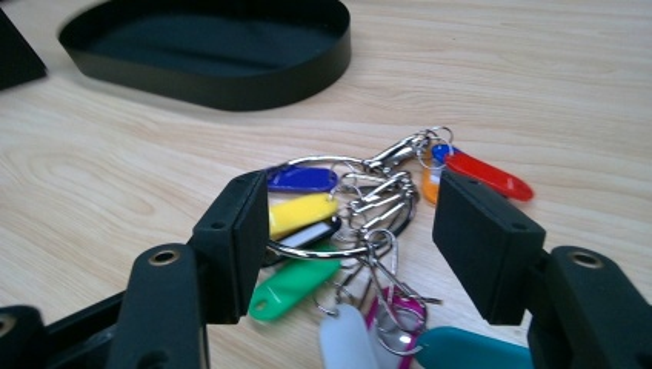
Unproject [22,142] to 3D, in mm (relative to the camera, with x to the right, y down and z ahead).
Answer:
(-230, -32, 252)

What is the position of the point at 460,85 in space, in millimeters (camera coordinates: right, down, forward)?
(100, -73, 247)

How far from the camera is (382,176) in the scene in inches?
7.17

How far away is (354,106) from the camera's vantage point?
24.2cm

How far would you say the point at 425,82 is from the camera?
254mm

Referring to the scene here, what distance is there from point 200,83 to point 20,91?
200mm

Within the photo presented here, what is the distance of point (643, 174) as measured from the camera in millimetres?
178

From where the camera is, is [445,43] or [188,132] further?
[445,43]

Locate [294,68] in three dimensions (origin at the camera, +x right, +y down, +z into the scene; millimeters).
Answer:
(-21, -80, 230)

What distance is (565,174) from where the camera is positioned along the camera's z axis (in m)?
0.183

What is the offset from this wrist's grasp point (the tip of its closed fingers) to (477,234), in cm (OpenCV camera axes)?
(2.8, 0.6, -3.2)

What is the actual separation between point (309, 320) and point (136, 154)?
0.170 meters

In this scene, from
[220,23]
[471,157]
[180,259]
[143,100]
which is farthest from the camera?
[220,23]

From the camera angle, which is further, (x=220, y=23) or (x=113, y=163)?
(x=220, y=23)

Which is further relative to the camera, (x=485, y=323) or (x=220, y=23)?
(x=220, y=23)

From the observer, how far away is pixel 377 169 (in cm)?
18.9

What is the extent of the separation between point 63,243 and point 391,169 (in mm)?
186

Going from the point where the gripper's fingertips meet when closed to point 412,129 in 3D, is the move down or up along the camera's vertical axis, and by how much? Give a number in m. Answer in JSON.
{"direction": "up", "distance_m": 0.042}

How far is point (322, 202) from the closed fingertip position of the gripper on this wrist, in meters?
0.066

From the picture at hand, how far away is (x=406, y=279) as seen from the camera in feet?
0.496

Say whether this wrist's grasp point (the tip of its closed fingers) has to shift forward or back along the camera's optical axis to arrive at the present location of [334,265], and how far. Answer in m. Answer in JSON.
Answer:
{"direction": "forward", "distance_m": 0.036}

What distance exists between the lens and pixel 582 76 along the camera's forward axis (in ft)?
0.793

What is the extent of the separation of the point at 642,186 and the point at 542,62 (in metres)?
0.129

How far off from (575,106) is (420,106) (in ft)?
0.328

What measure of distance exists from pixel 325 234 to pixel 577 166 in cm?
14.7

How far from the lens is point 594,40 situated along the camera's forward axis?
0.272 metres

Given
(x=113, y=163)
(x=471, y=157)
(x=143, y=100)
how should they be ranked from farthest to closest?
(x=143, y=100) → (x=113, y=163) → (x=471, y=157)
